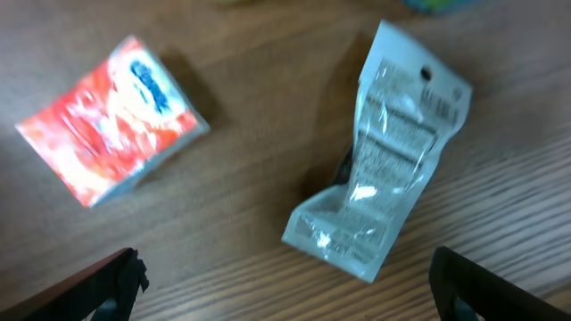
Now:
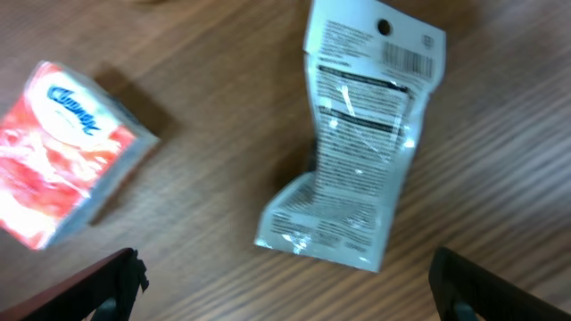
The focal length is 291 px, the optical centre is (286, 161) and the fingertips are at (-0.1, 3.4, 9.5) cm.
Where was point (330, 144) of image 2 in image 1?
[363, 164]
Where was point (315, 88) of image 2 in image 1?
[359, 114]
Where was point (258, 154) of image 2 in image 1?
[292, 159]
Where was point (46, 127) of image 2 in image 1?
[122, 98]
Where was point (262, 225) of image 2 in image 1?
[289, 223]
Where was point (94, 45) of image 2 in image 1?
[167, 29]
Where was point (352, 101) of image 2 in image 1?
[388, 131]
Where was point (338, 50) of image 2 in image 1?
[386, 86]
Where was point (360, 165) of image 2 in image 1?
[383, 188]
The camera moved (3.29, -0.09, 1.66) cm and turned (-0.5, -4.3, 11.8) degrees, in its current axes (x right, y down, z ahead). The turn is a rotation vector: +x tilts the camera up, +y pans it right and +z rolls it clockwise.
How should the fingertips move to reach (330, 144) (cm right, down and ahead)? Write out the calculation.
Match in image 1: (363, 164)
Lens distortion: small
Without the rotation = (363, 164) rotated by (0.5, 4.3, -11.8) degrees = (385, 143)
Parallax in x = 385 - 330 = 55 px
Pixels from centre = 385 - 286 = 99 px
Depth = (focal length * move right - pixels from centre * move ahead) / parallax = (291 * 3.29 - 99 * 1.66) / 55 = (957.39 - 164.34) / 55 = 793.05 / 55 = 14.4 cm
Right of the camera = (x - centre x) * depth / focal length = (330 - 286) * 14.4 / 291 = 2.2 cm
Down from the camera = (y - centre y) * depth / focal length = (144 - 161) * 14.4 / 291 = -0.8 cm
From the fingertips = (right, down, depth) - fingertips = (2.2, -0.8, 14.4) - (-0.1, 3.4, 9.5) = (2.3, -4.2, 4.9) cm
If I closed now, would that point be between the fingertips? no
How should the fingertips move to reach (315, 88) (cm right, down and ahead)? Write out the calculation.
Match in image 1: (359, 114)
Lens distortion: small
Without the rotation = (359, 114) rotated by (0.5, 4.3, -11.8) degrees = (371, 94)
Parallax in x = 371 - 315 = 56 px
Pixels from centre = 371 - 286 = 85 px
Depth = (focal length * move right - pixels from centre * move ahead) / parallax = (291 * 3.29 - 85 * 1.66) / 56 = (957.39 - 141.1) / 56 = 816.29 / 56 = 14.6 cm
Right of the camera = (x - centre x) * depth / focal length = (315 - 286) * 14.6 / 291 = 1.5 cm
Down from the camera = (y - centre y) * depth / focal length = (88 - 161) * 14.6 / 291 = -3.7 cm
From the fingertips = (right, down, depth) - fingertips = (1.5, -3.7, 14.6) - (-0.1, 3.4, 9.5) = (1.6, -7.1, 5.1) cm
If I closed now, would that point be between the fingertips? no
